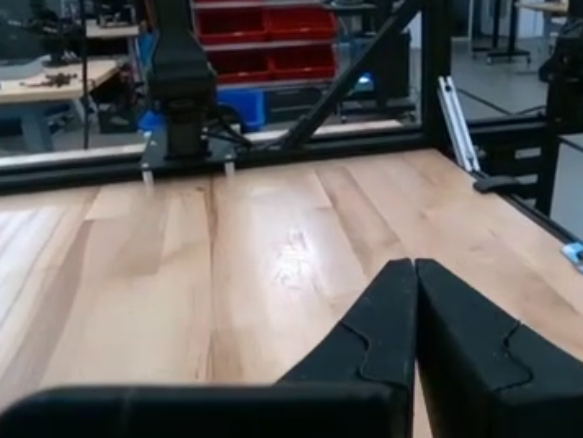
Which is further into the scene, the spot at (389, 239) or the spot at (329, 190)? The spot at (329, 190)
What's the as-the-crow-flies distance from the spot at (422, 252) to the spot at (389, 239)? 4.2 cm
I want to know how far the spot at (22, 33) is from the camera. 243.4 cm
